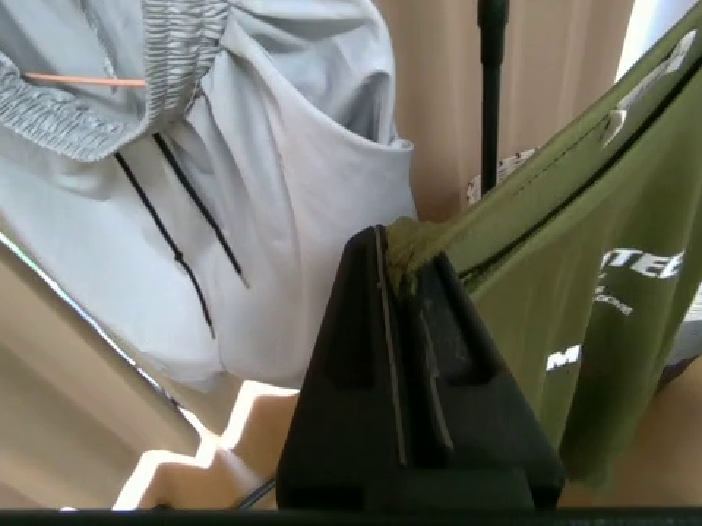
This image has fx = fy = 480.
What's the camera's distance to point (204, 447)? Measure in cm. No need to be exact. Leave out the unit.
102
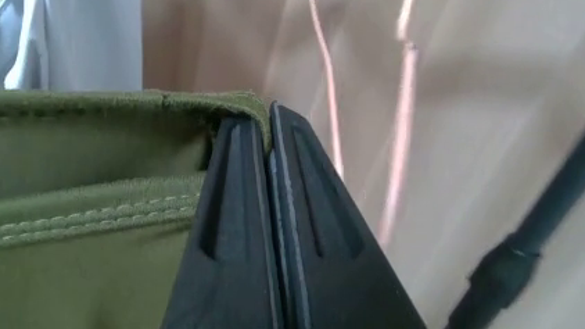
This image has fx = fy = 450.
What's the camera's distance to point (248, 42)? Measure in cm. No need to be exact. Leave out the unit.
54
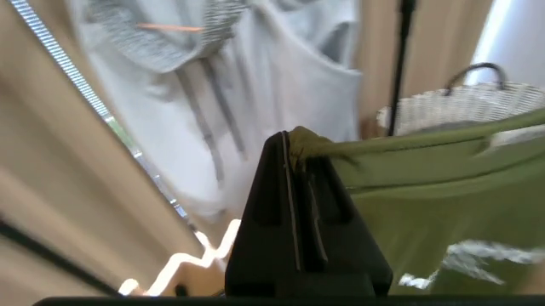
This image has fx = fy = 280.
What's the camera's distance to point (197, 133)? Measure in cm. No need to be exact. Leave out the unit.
49
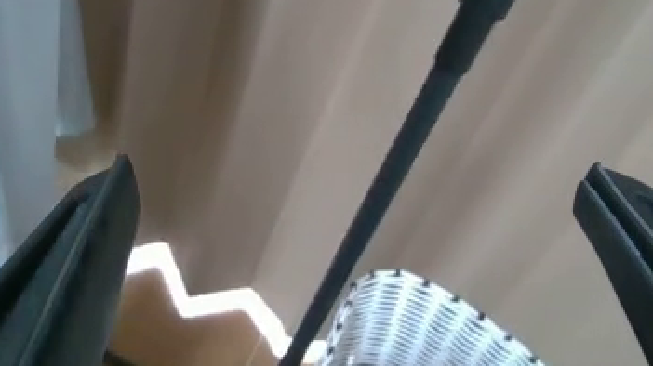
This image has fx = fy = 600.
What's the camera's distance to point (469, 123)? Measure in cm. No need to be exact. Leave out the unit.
71
